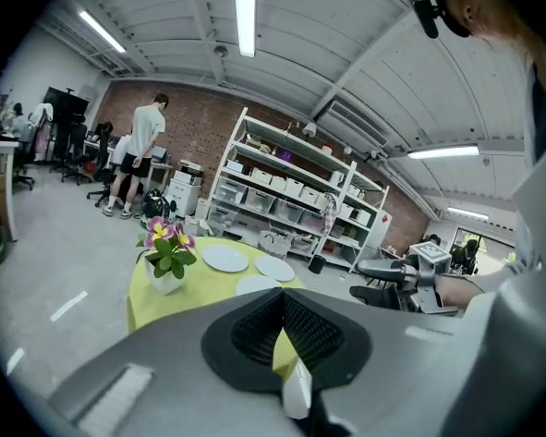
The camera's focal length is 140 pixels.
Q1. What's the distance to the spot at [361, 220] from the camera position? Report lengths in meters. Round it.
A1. Approximately 2.36 m

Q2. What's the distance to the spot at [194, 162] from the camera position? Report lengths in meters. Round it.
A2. Approximately 2.37 m

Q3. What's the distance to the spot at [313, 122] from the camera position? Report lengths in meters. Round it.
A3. Approximately 2.37 m

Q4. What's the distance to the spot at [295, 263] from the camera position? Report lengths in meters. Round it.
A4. Approximately 2.18 m

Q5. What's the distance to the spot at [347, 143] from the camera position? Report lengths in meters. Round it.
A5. Approximately 2.53 m

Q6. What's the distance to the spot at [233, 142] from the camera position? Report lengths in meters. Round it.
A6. Approximately 1.84 m

